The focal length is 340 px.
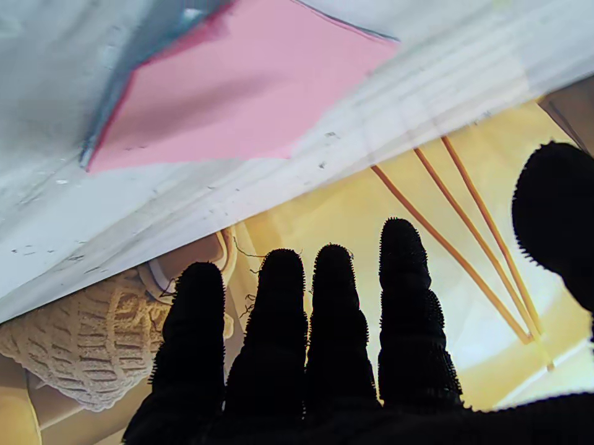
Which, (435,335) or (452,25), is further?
(452,25)

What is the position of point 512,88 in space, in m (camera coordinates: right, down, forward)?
(0.319, -0.199, 0.469)

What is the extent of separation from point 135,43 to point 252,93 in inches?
2.85

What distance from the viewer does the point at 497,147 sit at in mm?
577

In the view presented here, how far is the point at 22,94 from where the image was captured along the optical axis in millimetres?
144

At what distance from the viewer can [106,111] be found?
16.9 cm

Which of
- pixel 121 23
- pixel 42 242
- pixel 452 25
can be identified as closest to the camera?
pixel 121 23

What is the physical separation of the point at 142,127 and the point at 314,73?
10.5 centimetres

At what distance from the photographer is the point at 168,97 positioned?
0.17 m

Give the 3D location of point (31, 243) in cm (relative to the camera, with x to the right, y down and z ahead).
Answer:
(-20.0, 1.6, 27.8)

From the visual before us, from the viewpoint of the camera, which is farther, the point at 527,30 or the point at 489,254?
the point at 489,254

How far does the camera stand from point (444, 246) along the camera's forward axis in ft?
1.66

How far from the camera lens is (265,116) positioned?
9.37 inches

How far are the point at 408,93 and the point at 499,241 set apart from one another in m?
0.33

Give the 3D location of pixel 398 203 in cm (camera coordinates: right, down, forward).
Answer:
(16.6, -3.1, 53.6)

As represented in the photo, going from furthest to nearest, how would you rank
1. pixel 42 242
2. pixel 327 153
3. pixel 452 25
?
pixel 327 153
pixel 42 242
pixel 452 25

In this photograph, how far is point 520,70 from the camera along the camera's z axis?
1.319 ft

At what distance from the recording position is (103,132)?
0.18 m

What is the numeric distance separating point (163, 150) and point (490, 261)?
48.5cm

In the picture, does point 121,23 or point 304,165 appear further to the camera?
point 304,165

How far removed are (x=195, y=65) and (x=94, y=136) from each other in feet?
0.22

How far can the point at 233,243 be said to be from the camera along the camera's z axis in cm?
50.8

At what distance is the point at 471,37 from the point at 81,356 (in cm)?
55.5
